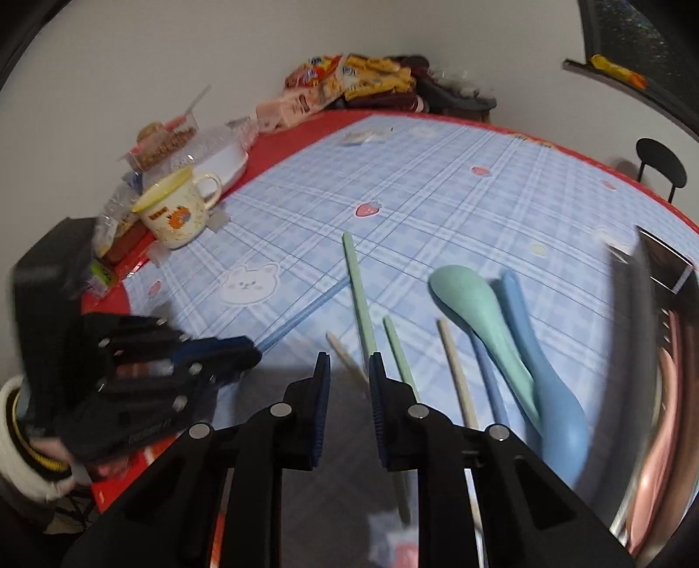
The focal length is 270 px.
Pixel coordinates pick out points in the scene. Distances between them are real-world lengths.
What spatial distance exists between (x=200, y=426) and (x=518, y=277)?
8.50 inches

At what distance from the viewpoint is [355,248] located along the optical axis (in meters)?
0.24

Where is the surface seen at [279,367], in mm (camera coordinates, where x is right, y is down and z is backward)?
(-47, 53, -175)

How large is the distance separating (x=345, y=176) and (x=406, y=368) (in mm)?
265

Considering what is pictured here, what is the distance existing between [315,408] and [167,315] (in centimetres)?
24.1

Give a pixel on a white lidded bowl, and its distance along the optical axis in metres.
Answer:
(219, 153), 0.344 metres

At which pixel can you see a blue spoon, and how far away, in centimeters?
(551, 393), 10.8 centimeters

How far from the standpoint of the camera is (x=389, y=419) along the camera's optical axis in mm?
76

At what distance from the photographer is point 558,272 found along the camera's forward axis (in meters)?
0.17

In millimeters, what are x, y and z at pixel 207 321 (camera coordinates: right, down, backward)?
(-127, 28, -218)

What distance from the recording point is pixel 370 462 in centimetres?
12.5

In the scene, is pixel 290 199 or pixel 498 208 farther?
pixel 290 199

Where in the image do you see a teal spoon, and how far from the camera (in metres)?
(472, 302), 0.157 metres

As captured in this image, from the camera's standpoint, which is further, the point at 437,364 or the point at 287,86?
the point at 287,86

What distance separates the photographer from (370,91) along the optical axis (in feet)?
2.07

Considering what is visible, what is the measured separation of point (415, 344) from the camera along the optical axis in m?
0.17

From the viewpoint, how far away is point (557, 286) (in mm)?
164

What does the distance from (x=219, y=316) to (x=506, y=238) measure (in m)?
0.26

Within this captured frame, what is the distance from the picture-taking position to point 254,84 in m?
0.58

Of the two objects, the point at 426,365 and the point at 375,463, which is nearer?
the point at 375,463

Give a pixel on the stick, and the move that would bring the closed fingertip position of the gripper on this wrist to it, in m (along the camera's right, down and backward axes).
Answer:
(306, 313), offset (-0.032, -0.020, -0.072)
